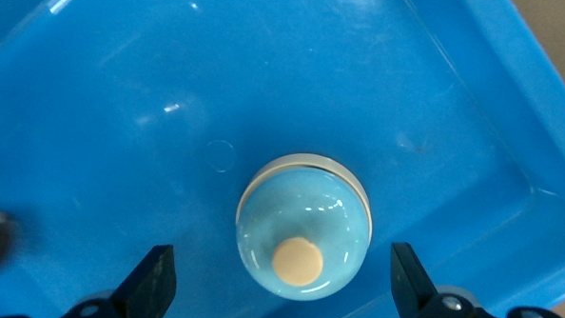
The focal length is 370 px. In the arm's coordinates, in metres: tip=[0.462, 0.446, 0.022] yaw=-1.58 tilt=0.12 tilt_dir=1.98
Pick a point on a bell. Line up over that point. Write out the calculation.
Bell: pixel (302, 227)
Where the gripper would land: (282, 250)
Offset right in the picture ~ 0.012 m
Offset up in the picture ~ 0.022 m
Picture right, in the arm's axes = (cos(yaw), sin(yaw)) = (cos(-1.58), sin(-1.58)) = (-0.009, -1.000)
Picture up, in the arm's axes = (-sin(yaw), cos(yaw)) = (1.000, -0.009)
Move = offset right * picture right + offset up * picture up = 0.012 * (-0.009, -1.000) + 0.022 * (1.000, -0.009) = (0.022, -0.012) m
Target = tip + move = (0.462, 0.446) + (0.022, -0.012) = (0.484, 0.434) m
Length of the move = sqrt(0.022**2 + (-0.012)**2) = 0.025 m
Lined up already (within 0.02 m)? 0.025 >= 0.02, so no
